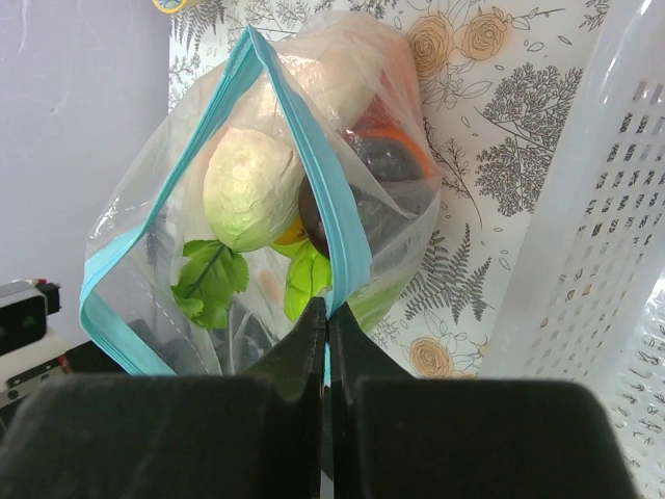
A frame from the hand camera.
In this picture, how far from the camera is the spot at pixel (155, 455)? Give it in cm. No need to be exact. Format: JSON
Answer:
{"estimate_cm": 3}
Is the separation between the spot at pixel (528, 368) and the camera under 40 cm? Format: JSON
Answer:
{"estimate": true}
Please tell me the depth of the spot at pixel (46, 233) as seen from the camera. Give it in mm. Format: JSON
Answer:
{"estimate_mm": 563}
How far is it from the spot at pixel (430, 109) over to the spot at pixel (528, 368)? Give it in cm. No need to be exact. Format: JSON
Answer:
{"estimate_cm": 19}
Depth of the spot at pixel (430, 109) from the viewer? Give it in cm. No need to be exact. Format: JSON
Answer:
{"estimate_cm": 29}
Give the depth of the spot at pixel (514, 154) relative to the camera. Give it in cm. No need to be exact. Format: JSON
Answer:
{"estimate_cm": 25}
